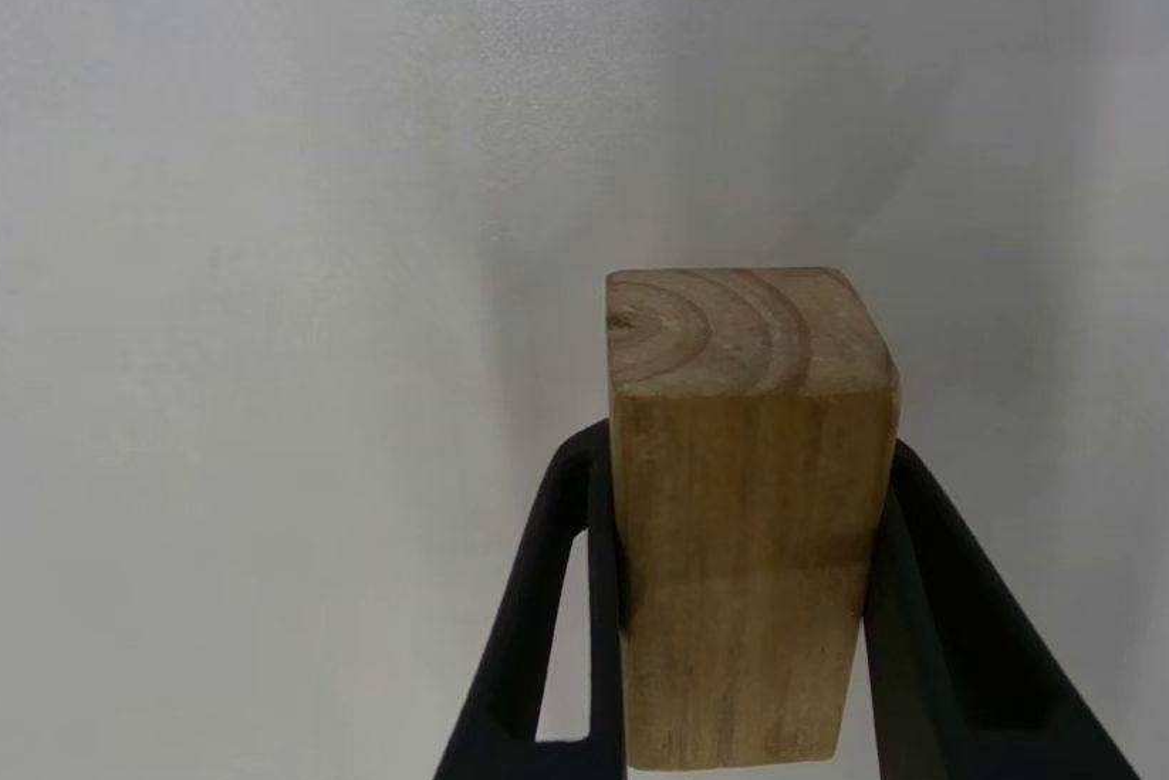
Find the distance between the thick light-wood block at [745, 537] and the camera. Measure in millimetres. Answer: 101mm
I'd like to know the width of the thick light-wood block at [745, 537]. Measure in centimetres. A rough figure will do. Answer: 3cm
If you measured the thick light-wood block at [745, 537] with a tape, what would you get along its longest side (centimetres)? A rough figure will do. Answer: 6cm
